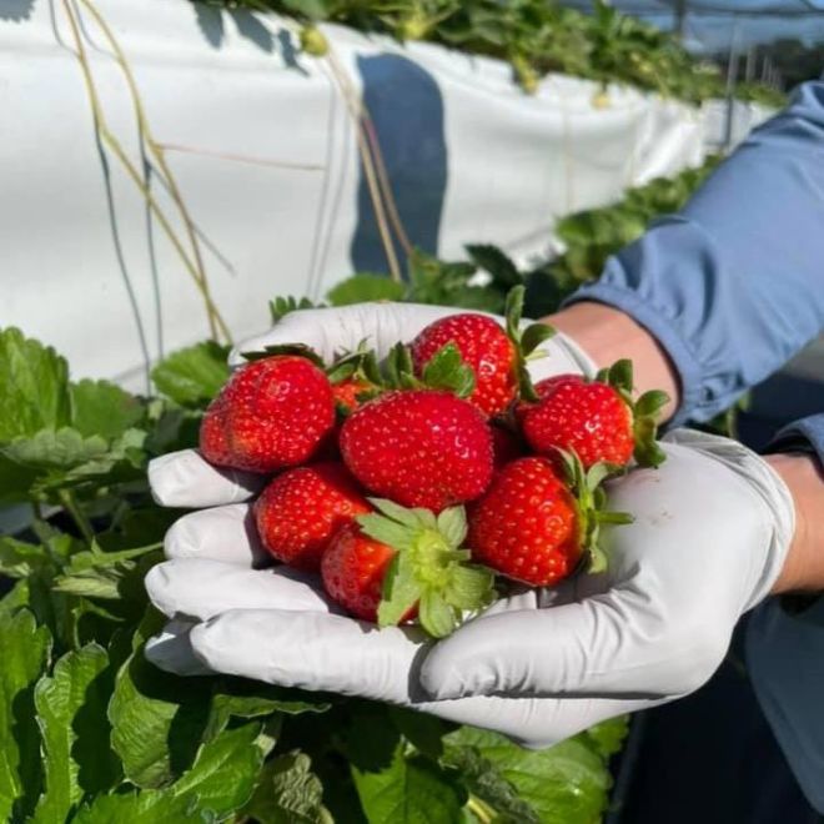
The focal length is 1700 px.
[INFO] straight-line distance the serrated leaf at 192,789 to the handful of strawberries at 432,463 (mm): 119
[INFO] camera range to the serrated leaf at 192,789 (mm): 502
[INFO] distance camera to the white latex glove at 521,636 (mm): 490
